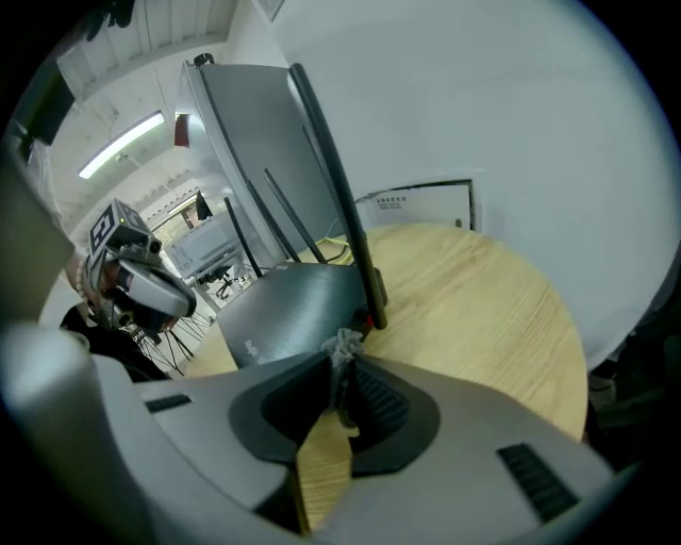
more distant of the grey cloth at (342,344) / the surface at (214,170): The surface at (214,170).
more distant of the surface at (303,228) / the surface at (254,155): The surface at (254,155).
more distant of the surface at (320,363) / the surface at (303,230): The surface at (303,230).
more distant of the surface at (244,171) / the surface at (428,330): The surface at (244,171).
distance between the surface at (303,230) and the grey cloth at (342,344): 204 mm.
